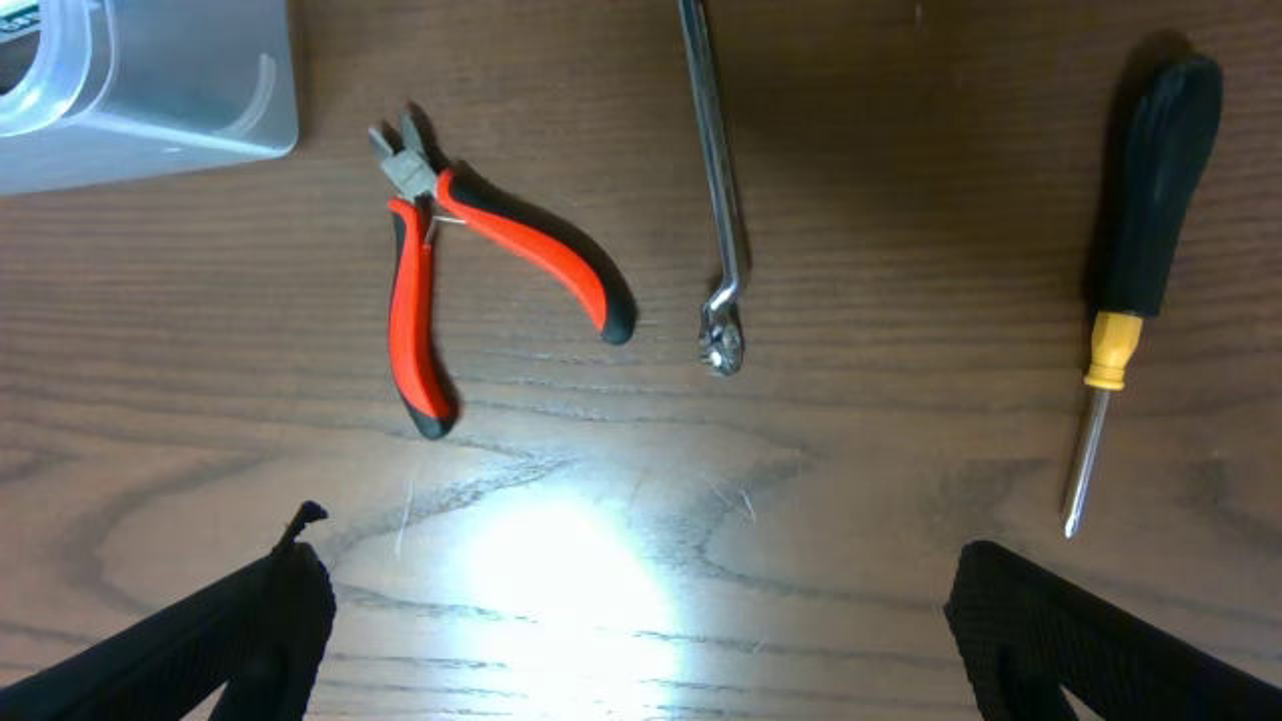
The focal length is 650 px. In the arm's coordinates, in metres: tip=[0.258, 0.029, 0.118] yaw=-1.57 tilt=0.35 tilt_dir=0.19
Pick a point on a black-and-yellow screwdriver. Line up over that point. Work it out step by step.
Black-and-yellow screwdriver: pixel (1176, 111)
Where the gripper would land: (662, 427)
Error right in the picture ≈ 0.148 m
Error up in the picture ≈ 0.100 m
Picture right, in the arm's axes = (cos(yaw), sin(yaw)) = (cos(-1.57), sin(-1.57)) = (0.001, -1.000)
Picture up, in the arm's axes = (-sin(yaw), cos(yaw)) = (1.000, 0.001)
Move = error right · picture right + error up · picture up = 0.148 · (0.001, -1.000) + 0.100 · (1.000, 0.001) = (0.100, -0.148) m
Target = tip + move = (0.258, 0.029) + (0.100, -0.148) = (0.358, -0.119) m
Length of the move = √(0.100² + (-0.148)²) = 0.179 m
Already lined up (within 0.02 m)? 0.179 ≥ 0.02, so no
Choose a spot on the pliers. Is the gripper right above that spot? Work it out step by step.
Pliers: pixel (509, 221)
Where the gripper would land: (662, 427)
Error right in the picture ≈ -0.050 m
Error up in the picture ≈ 0.069 m
Picture right, in the arm's axes = (cos(yaw), sin(yaw)) = (cos(-1.57), sin(-1.57)) = (0.001, -1.000)
Picture up, in the arm's axes = (-sin(yaw), cos(yaw)) = (1.000, 0.001)
Move = error right · picture right + error up · picture up = -0.050 · (0.001, -1.000) + 0.069 · (1.000, 0.001) = (0.069, 0.050) m
Target = tip + move = (0.258, 0.029) + (0.069, 0.050) = (0.327, 0.079) m
Length of the move = √(0.069² + 0.050²) = 0.085 m
Lined up (within 0.02 m)? 0.085 ≥ 0.02, so no
